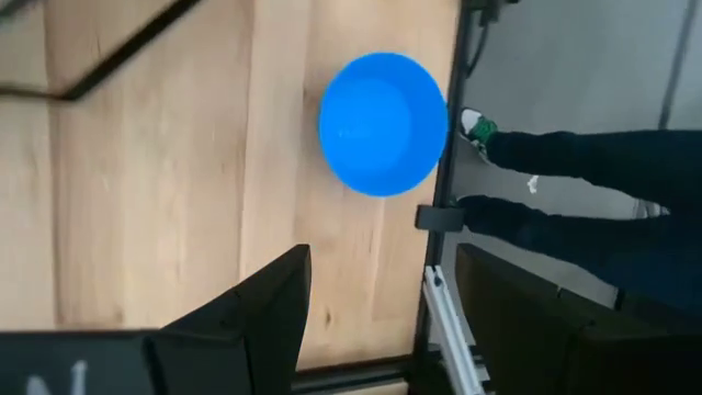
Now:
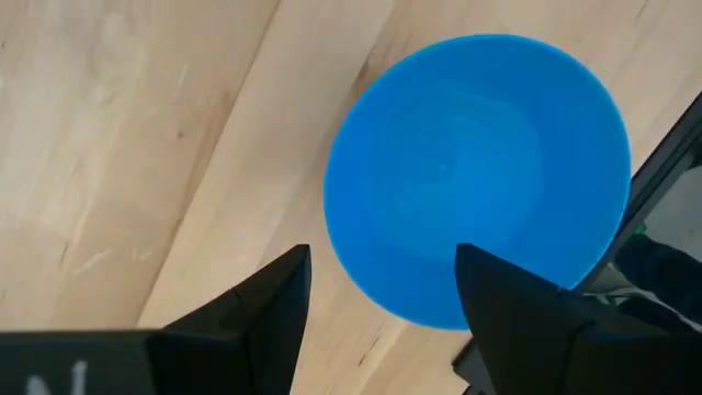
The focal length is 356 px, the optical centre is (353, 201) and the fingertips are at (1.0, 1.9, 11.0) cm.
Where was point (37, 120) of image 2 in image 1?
[137, 194]
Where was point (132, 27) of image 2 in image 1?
[176, 119]
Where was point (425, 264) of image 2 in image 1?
[382, 172]
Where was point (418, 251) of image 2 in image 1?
[374, 169]
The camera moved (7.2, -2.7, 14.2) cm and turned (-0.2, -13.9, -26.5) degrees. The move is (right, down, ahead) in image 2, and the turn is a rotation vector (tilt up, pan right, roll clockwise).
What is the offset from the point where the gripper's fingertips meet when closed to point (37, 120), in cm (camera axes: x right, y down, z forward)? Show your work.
Match in image 1: (137, 194)
Lens distortion: small
Corrected for the turn = (137, 194) rotated by (0.2, 13.9, 26.5) degrees = (262, 126)
Shift in x = 262 - 37 = 225 px
Pixels from centre = 262 - 353 = -91 px
Depth = (focal length * move right - pixels from centre * move ahead) / shift = (356 * 7.2 - (-91) * 14.2) / 225 = (2563.2 - (-1292.2)) / 225 = 3855.4 / 225 = 17.1 cm
Right of the camera: about -15.4 cm
Down from the camera: about -3.9 cm
From the fingertips = (right, down, depth) - fingertips = (-15.4, -3.9, 17.1) - (1.0, 1.9, 11.0) = (-16.4, -5.8, 6.1) cm
Is that point where the fingertips would close? no
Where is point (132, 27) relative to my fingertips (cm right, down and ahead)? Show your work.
Match in image 1: (176, 119)
Lens distortion: small
Corrected for the turn = (176, 119) rotated by (0.2, 13.9, 26.5) degrees = (321, 77)
Shift in x = 321 - 132 = 189 px
Pixels from centre = 321 - 353 = -32 px
Depth = (focal length * move right - pixels from centre * move ahead) / shift = (356 * 7.2 - (-32) * 14.2) / 189 = (2563.2 - (-454.4)) / 189 = 3017.6 / 189 = 16.0 cm
Right of the camera = (x - centre x) * depth / focal length = (132 - 353) * 16.0 / 356 = -9.9 cm
Down from the camera = (y - centre y) * depth / focal length = (27 - 201) * 16.0 / 356 = -7.8 cm
From the fingertips = (right, down, depth) - fingertips = (-9.9, -7.8, 16.0) - (1.0, 1.9, 11.0) = (-10.9, -9.7, 5.0) cm
Is that point where the fingertips would close? no
